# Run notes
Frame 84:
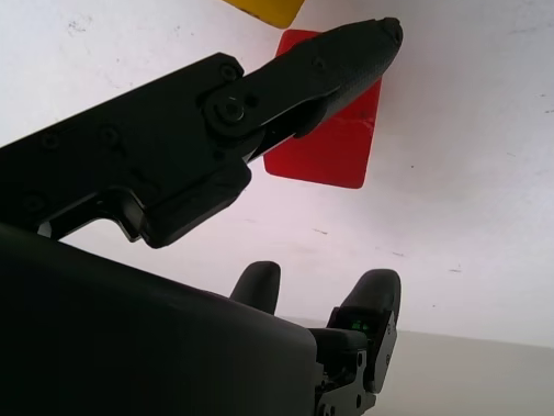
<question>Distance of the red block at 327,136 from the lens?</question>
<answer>approx. 18.2 centimetres</answer>
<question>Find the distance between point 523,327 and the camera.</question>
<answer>approx. 43.2 centimetres</answer>
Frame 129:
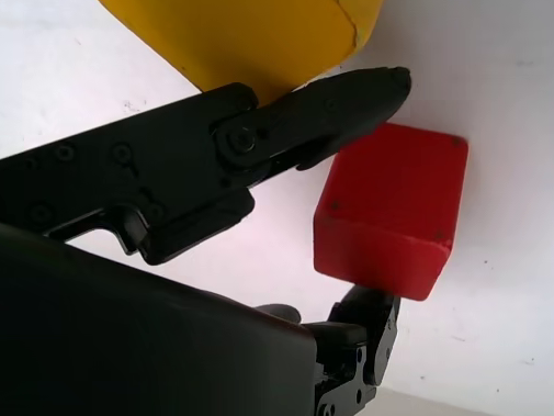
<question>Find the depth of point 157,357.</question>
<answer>approx. 6.1 centimetres</answer>
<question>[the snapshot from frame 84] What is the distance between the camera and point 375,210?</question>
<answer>approx. 30.6 centimetres</answer>
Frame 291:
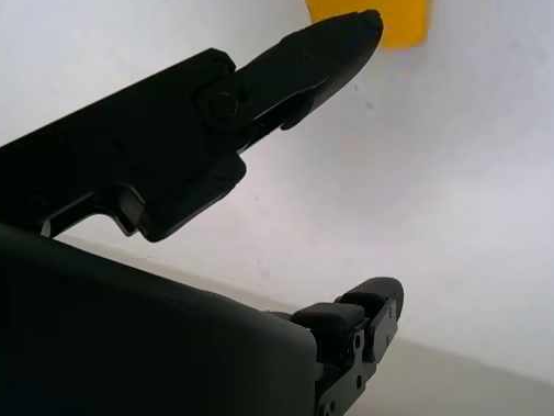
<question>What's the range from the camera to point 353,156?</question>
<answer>approx. 33.7 centimetres</answer>
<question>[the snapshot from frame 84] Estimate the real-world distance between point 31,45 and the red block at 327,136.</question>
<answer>approx. 17.7 centimetres</answer>
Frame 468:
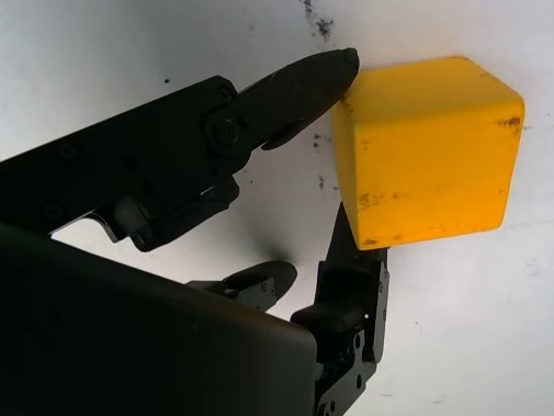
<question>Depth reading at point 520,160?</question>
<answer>approx. 19.7 centimetres</answer>
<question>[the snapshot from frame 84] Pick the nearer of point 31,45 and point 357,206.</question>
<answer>point 31,45</answer>
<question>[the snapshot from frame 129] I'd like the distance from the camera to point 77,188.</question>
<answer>approx. 7.5 centimetres</answer>
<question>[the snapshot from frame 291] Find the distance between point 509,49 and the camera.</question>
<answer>approx. 23.2 centimetres</answer>
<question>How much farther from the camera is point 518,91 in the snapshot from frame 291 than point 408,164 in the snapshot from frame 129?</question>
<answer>9.7 centimetres</answer>
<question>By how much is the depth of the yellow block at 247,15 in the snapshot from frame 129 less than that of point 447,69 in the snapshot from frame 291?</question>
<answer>16.2 centimetres</answer>
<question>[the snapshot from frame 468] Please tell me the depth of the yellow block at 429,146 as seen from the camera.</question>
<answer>approx. 12.2 centimetres</answer>
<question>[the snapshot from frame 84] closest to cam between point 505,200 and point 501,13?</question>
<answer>point 501,13</answer>
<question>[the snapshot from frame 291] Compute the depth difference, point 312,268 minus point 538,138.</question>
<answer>approx. 24.5 centimetres</answer>
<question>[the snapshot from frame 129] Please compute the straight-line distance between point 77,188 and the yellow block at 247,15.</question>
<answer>approx. 4.8 centimetres</answer>
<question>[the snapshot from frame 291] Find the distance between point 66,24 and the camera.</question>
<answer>approx. 29.5 centimetres</answer>
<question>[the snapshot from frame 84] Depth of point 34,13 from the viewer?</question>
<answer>approx. 21.9 centimetres</answer>
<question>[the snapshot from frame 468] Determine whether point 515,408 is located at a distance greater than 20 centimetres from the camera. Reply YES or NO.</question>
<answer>YES</answer>
